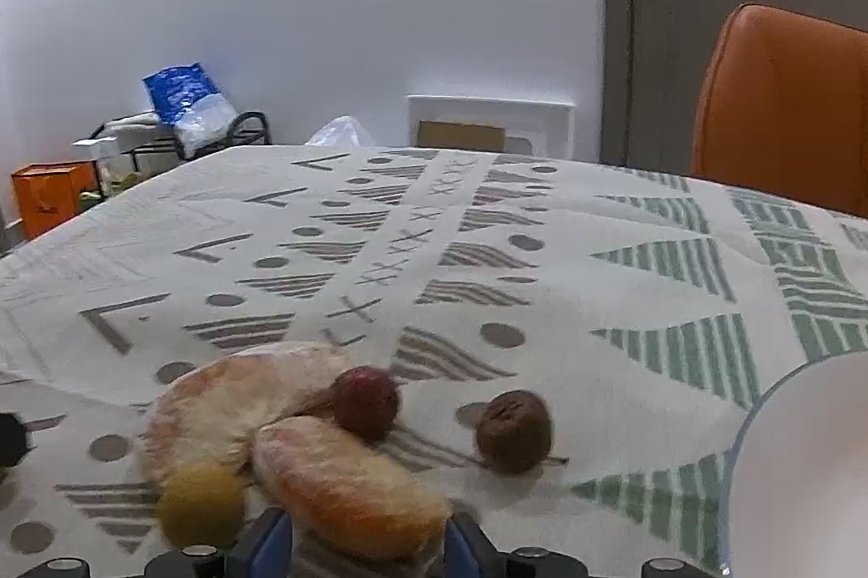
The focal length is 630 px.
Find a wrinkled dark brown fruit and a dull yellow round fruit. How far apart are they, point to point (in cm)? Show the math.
Wrinkled dark brown fruit: pixel (516, 421), depth ≈ 18.5 cm
Dull yellow round fruit: pixel (200, 508), depth ≈ 16.7 cm
Difference in the image plane ≈ 9.4 cm
Depth difference = 18.5 − 16.7 = 1.8 cm
Straight-line distance = √(difference in the image plane² + depth difference²) = √(9.4² + 1.8²) = 9.6 cm
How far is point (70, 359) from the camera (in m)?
0.265
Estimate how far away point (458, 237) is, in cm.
33.2
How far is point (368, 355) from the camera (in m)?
0.245
